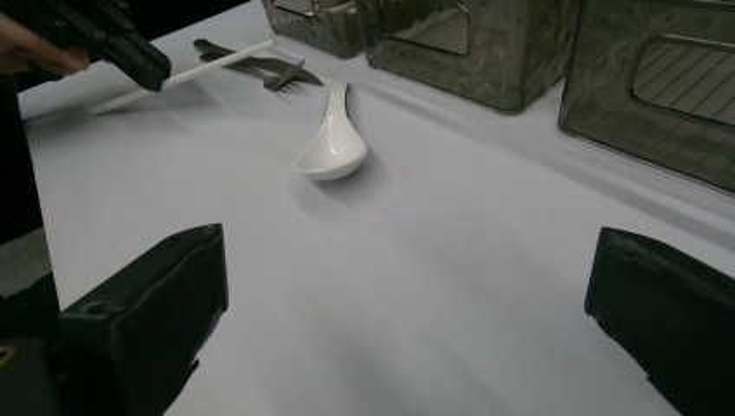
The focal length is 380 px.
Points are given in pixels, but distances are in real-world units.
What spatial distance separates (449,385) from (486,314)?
32 millimetres

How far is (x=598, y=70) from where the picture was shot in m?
0.185

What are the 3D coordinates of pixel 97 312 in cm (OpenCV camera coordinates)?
(-3.8, 1.5, 5.3)

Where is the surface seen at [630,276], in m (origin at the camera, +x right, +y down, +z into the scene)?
(0.052, 0.014, 0.074)

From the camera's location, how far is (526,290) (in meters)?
0.155

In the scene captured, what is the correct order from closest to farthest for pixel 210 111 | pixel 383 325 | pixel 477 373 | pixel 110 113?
pixel 477 373
pixel 383 325
pixel 210 111
pixel 110 113

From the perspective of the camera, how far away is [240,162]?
0.859 ft

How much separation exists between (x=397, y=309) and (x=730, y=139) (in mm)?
160

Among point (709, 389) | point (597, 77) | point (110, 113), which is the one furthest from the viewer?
point (110, 113)

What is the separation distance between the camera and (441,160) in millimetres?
222

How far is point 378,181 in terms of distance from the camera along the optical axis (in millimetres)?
220

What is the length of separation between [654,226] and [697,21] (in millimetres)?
82

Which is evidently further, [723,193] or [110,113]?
[110,113]

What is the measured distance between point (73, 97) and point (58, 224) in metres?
0.241

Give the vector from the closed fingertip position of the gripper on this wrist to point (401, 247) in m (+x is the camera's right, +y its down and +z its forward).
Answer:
(0.008, 0.012, 0.071)

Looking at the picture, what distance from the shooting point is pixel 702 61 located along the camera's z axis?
237 mm

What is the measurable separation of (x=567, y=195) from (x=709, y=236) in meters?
0.056

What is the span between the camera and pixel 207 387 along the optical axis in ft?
0.501

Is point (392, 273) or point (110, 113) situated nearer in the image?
point (392, 273)

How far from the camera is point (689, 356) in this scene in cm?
6.4

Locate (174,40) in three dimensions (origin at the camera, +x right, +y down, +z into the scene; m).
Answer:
(-0.252, -0.219, 0.489)

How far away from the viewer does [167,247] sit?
73 millimetres

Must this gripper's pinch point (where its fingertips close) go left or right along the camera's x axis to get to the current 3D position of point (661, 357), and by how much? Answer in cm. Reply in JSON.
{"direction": "right", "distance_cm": 4.6}

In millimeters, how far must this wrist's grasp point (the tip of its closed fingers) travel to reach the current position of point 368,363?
65

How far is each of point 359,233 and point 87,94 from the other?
1.319 feet

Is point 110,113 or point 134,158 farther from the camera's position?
point 110,113

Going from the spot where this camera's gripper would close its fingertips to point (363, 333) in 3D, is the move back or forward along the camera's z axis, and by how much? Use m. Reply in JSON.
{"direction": "forward", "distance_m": 0.043}
